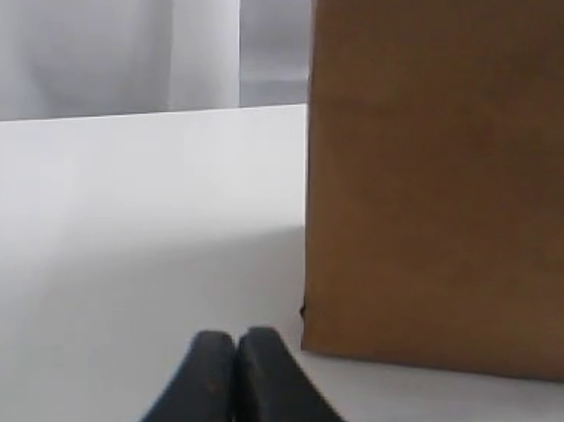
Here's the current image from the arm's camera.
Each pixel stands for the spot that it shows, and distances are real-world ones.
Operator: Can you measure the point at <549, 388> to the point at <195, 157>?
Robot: Around 30.6 cm
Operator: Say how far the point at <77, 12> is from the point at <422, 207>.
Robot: Around 43.8 cm
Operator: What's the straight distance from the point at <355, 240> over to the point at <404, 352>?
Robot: Around 7.5 cm
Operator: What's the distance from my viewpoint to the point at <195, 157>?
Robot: Around 56.7 cm
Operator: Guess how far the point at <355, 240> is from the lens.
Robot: Around 33.1 cm
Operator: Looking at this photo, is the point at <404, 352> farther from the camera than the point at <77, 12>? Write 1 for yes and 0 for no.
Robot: 0
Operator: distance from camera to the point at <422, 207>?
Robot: Around 31.8 cm
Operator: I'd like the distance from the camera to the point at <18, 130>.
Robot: Around 60.7 cm
